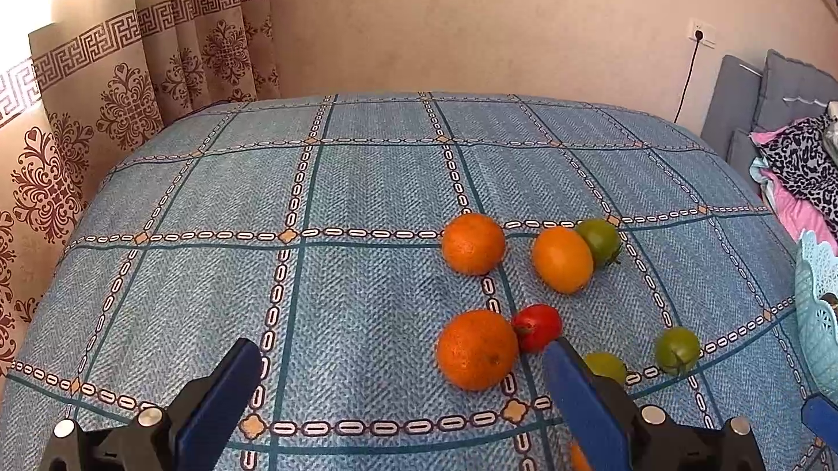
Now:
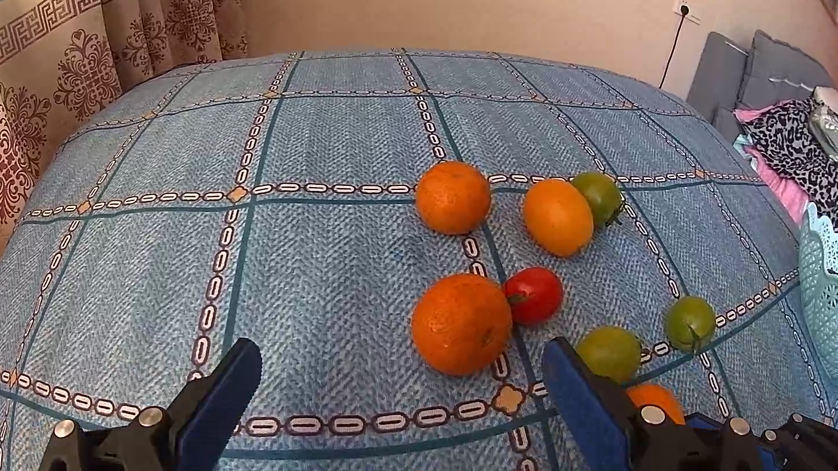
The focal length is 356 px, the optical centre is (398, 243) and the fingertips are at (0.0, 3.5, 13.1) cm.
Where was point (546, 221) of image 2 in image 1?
[551, 265]
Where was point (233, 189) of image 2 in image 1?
[284, 231]
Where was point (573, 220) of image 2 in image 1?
[574, 264]
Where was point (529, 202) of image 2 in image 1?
[538, 247]
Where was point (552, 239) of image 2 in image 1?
[556, 280]
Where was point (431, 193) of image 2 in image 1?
[454, 242]
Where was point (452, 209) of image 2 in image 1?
[472, 255]
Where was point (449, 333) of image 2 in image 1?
[466, 357]
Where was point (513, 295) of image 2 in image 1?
[520, 327]
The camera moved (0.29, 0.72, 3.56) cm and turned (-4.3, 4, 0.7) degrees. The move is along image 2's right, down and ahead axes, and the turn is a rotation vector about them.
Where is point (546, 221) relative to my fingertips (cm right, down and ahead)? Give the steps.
Match in image 1: (551, 265)
Lens distortion: too large to triangulate
Estimated depth ≈ 16.6 cm
Right of the camera ≈ 7.4 cm
Down from the camera ≈ -1.1 cm
Offset = (right, down, depth) - fingertips = (7.4, -1.1, 16.6) - (0.0, 3.5, 13.1) = (7.4, -4.6, 3.5) cm
If I closed now, would that point be between the fingertips? no
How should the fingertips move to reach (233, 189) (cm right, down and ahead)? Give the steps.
Match in image 1: (284, 231)
Lens distortion: too large to triangulate
Estimated depth ≈ 19.3 cm
Right of the camera ≈ -9.8 cm
Down from the camera ≈ -3.2 cm
Offset = (right, down, depth) - fingertips = (-9.8, -3.2, 19.3) - (0.0, 3.5, 13.1) = (-9.8, -6.7, 6.2) cm
If I closed now, would that point be between the fingertips? no
